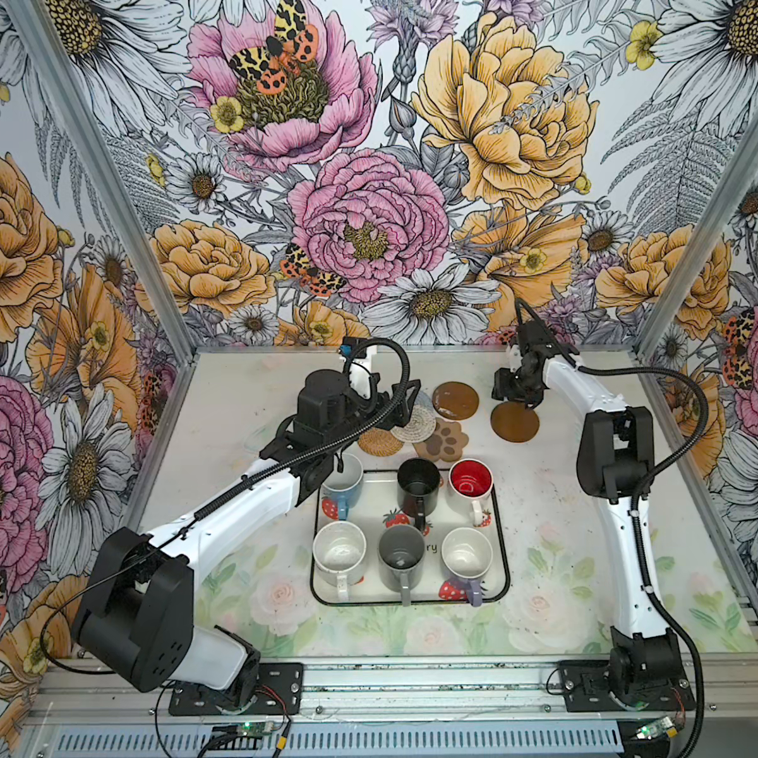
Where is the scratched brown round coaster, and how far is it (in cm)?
(455, 400), 114.0 cm
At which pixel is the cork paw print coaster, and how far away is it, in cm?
(447, 441), 105.9 cm
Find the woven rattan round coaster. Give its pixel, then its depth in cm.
(378, 441), 105.8 cm
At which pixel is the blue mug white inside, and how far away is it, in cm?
(343, 489), 86.8 cm
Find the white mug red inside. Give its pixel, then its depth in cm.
(469, 481), 96.5 cm
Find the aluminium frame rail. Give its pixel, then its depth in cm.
(748, 683), 76.7 cm
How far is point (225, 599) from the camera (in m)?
0.847
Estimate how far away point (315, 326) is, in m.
1.242
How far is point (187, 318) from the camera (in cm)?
121.2
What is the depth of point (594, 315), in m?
1.221
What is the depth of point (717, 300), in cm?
101.6
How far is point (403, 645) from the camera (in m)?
0.798
